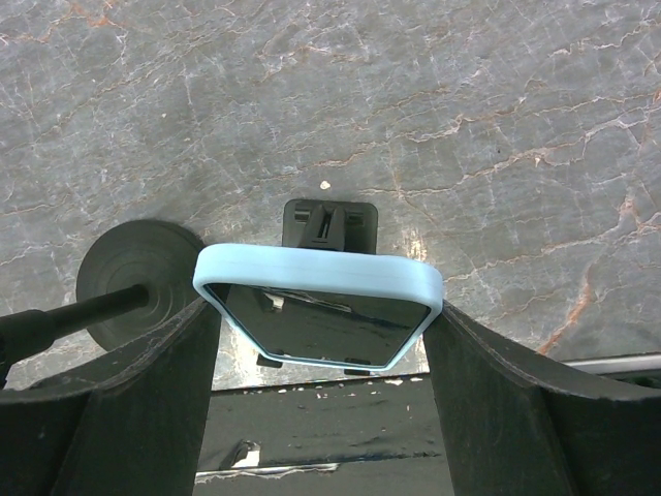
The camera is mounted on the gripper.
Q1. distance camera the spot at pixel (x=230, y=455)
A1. 0.317 meters

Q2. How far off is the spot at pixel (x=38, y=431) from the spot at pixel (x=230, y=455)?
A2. 0.301 meters

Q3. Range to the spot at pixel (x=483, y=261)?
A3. 0.301 meters

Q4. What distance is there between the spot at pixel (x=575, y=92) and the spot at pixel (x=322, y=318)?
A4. 0.278 meters

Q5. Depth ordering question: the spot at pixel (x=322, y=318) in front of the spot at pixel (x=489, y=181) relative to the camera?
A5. Yes

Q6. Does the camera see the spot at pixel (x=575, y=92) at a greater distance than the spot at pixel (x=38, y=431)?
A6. Yes

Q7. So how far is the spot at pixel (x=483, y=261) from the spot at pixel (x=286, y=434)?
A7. 0.202 meters

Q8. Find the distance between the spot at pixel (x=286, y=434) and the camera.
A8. 0.314 meters

